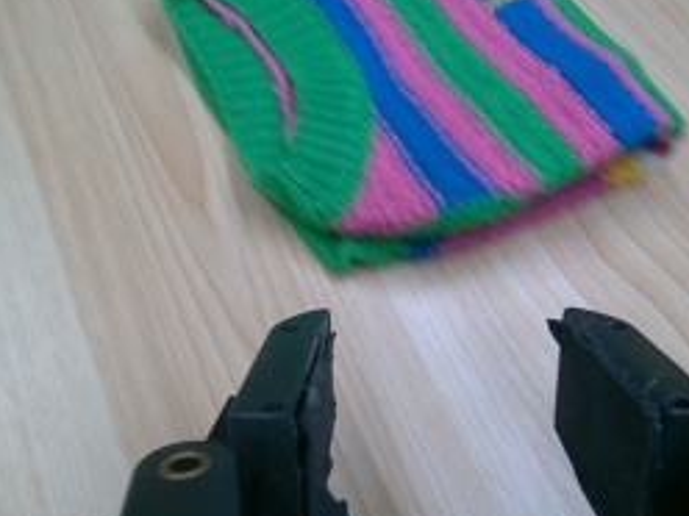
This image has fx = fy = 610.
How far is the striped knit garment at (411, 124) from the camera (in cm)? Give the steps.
Real span ~ 14.2 cm
Edge pixels: (223, 124), (682, 124)
Span in the image = 682 - 223 = 459 px
Distance from the camera = focal length * real span / span in the image = 610 * 14.2 / 459 = 18.9 cm
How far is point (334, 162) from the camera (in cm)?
17.3
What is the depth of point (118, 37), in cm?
19.8
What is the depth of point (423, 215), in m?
0.167
